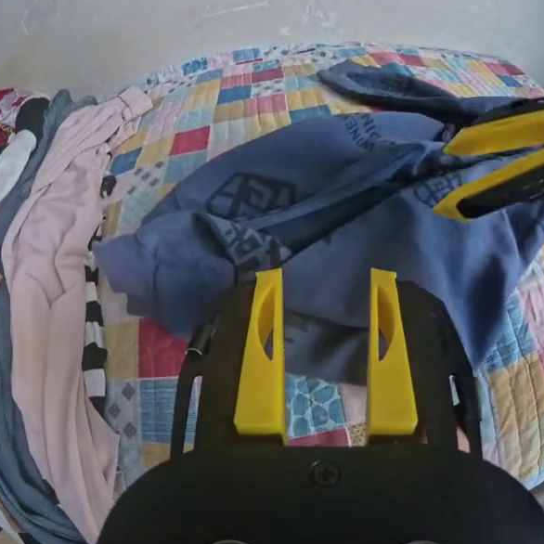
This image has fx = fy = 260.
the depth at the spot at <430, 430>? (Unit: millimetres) About 52 millimetres.
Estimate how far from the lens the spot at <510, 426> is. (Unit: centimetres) 15.3 centimetres from the camera.
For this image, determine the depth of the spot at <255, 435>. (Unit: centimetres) I'd say 6.2 centimetres.
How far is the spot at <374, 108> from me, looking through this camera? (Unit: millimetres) 382 millimetres, roughly.
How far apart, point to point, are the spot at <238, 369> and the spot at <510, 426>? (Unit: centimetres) It's about 27.2 centimetres.
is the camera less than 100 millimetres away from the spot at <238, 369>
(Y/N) Y
